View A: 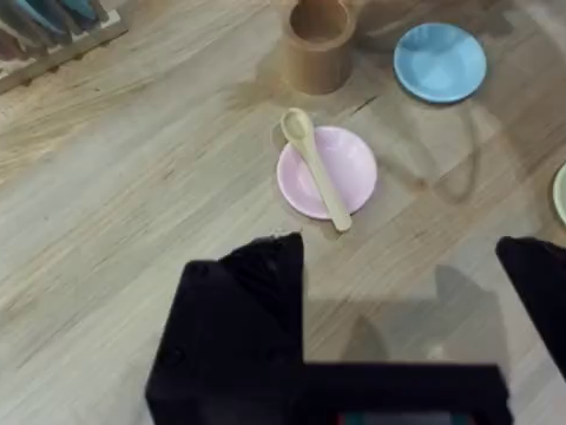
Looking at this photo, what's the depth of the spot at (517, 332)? Roughly 30.3 cm from the viewpoint.
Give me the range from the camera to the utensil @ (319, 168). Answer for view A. The camera is 33.3 cm from the utensil @ (319, 168).
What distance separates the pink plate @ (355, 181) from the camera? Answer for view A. The camera is 34.0 cm from the pink plate @ (355, 181).
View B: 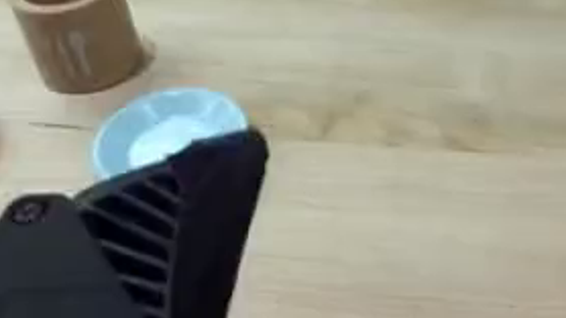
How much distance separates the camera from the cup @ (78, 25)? Somewhere near 43.4 cm.
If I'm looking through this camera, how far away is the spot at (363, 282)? Roughly 34.5 cm.
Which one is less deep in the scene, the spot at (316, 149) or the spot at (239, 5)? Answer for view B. It looks like the spot at (316, 149) is nearer.
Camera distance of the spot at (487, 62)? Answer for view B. I'd say 44.3 cm.
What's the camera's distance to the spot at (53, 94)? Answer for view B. Somewhere near 46.9 cm.
